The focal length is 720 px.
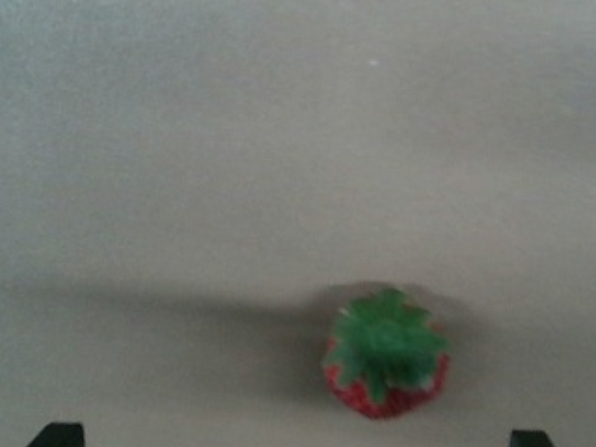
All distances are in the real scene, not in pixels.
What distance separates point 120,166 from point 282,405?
0.080 m

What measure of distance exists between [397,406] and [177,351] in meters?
0.064

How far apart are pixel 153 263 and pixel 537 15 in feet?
0.391

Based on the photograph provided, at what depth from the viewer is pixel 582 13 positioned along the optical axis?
0.166m

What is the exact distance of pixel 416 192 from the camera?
0.185 metres

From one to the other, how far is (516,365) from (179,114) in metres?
0.112

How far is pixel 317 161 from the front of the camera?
18.7cm

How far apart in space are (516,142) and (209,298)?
0.303 ft

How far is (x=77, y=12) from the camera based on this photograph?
0.611 feet

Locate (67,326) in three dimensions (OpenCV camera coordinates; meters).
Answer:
(-0.065, 0.029, 0.211)

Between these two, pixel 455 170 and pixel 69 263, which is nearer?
pixel 455 170

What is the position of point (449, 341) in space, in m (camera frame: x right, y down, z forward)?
(0.041, 0.032, 0.194)

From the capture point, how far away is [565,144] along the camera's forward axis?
175 mm

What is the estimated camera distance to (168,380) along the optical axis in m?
0.211

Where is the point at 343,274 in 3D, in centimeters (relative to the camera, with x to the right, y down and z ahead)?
(1.2, 1.4, 19.4)

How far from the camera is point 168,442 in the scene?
217 mm

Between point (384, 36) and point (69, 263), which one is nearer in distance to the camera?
point (384, 36)

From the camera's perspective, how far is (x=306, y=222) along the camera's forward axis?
192 millimetres

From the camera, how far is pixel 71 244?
8.04 inches

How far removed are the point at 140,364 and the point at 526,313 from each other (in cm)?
10.9

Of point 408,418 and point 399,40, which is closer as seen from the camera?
point 399,40
